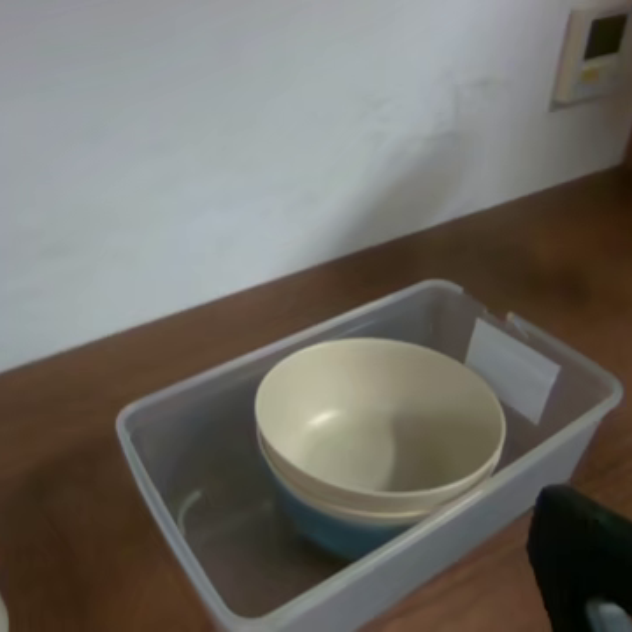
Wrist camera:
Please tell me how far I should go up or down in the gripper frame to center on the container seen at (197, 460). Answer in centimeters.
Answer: 23.2 cm down
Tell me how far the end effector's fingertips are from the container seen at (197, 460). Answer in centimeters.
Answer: roughly 37.3 cm
